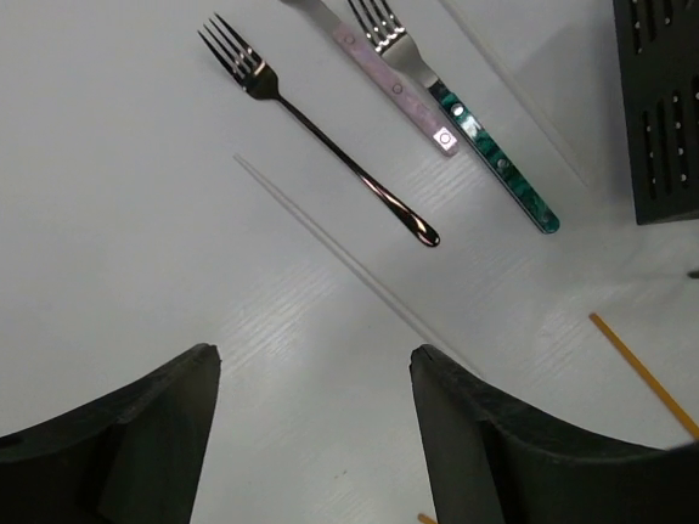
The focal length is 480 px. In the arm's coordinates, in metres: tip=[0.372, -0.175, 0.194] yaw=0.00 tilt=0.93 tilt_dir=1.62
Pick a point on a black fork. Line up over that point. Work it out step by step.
Black fork: pixel (254, 75)
Going straight down, the gripper lands at: (340, 333)
Gap right in the picture: about -0.058 m
Gap up in the picture: about 0.177 m
Picture right, in the arm's axes = (cos(yaw), sin(yaw)) = (cos(0.00), sin(0.00)) = (1.000, 0.000)
Picture up, in the arm's axes = (-sin(yaw), cos(yaw)) = (0.000, 1.000)
Move = gap right * picture right + gap up * picture up = -0.058 * (1.000, 0.000) + 0.177 * (0.000, 1.000) = (-0.058, 0.177) m
Goal = tip + move = (0.372, -0.175) + (-0.058, 0.177) = (0.314, 0.002) m
Length of the move = sqrt((-0.058)^2 + 0.177^2) = 0.186 m
Lined up already (within 0.02 m)? 0.186 >= 0.02, so no
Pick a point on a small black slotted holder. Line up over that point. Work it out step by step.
Small black slotted holder: pixel (668, 37)
Going straight down, the gripper lands at: (340, 333)
Gap right in the picture: about 0.167 m
Gap up in the picture: about 0.148 m
Picture right, in the arm's axes = (cos(yaw), sin(yaw)) = (cos(0.00), sin(0.00)) = (1.000, 0.000)
Picture up, in the arm's axes = (-sin(yaw), cos(yaw)) = (0.000, 1.000)
Move = gap right * picture right + gap up * picture up = 0.167 * (1.000, 0.000) + 0.148 * (0.000, 1.000) = (0.167, 0.148) m
Goal = tip + move = (0.372, -0.175) + (0.167, 0.148) = (0.539, -0.027) m
Length of the move = sqrt(0.167^2 + 0.148^2) = 0.223 m
Lined up already (within 0.02 m)? 0.223 >= 0.02, so no
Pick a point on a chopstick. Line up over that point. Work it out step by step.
Chopstick: pixel (658, 388)
Going straight down, the gripper lands at: (340, 333)
Gap right in the picture: about 0.216 m
Gap up in the picture: about -0.038 m
Picture right, in the arm's axes = (cos(yaw), sin(yaw)) = (cos(0.00), sin(0.00)) = (1.000, 0.000)
Picture up, in the arm's axes = (-sin(yaw), cos(yaw)) = (0.000, 1.000)
Move = gap right * picture right + gap up * picture up = 0.216 * (1.000, 0.000) + (-0.038) * (0.000, 1.000) = (0.216, -0.038) m
Goal = tip + move = (0.372, -0.175) + (0.216, -0.038) = (0.588, -0.213) m
Length of the move = sqrt(0.216^2 + (-0.038)^2) = 0.219 m
Lined up already (within 0.02 m)? 0.219 >= 0.02, so no
